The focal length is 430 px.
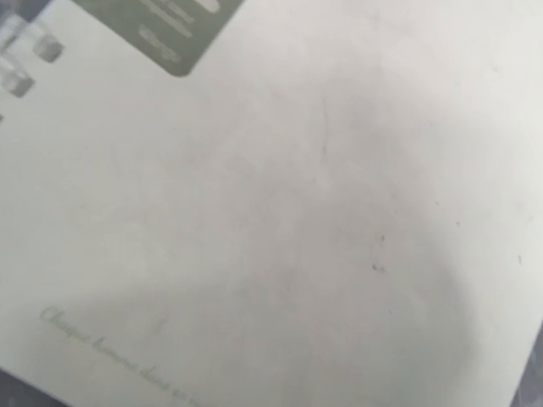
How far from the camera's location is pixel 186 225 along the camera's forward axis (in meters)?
0.11

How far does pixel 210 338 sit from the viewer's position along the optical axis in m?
0.11

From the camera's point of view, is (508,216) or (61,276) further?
(508,216)

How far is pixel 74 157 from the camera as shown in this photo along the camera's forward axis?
0.11m

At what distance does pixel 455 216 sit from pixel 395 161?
0.079 ft

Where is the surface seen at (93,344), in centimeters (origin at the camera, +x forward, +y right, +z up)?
(10.5, -4.1, -3.1)

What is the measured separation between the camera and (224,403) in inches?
4.23

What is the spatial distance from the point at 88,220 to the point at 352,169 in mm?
69

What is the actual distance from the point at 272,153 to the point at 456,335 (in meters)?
0.07

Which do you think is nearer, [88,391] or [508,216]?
[88,391]

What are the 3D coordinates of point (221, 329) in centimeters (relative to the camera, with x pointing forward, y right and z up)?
(11.0, -1.2, -3.0)

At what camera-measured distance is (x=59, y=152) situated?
10.9cm

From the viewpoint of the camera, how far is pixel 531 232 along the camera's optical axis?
12.7 cm

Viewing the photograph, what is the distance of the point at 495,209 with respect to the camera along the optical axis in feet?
0.41

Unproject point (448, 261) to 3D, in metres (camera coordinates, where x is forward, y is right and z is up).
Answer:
(0.122, 0.053, -0.016)

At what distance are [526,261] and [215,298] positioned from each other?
94mm

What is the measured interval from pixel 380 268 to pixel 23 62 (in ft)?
0.34

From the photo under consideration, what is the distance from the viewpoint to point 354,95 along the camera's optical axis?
124 millimetres

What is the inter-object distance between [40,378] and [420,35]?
5.25 inches

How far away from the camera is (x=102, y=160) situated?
0.363ft
